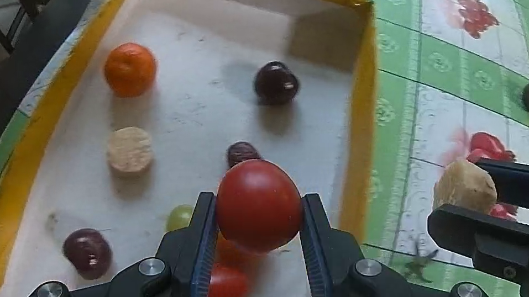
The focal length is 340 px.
Going from the red tomato located at (260,202) to the pale round slice located at (130,155) in camera left/right, up/down and forward/back terms: 7.8 cm to the left, 0.6 cm up and 9.1 cm forward.
toward the red tomato located at (260,202), the camera-relative depth direction for the orange fruit located at (130,65): closer
The way the orange fruit located at (130,65) must go, vertically in the frame, to land at the pale round slice is down.
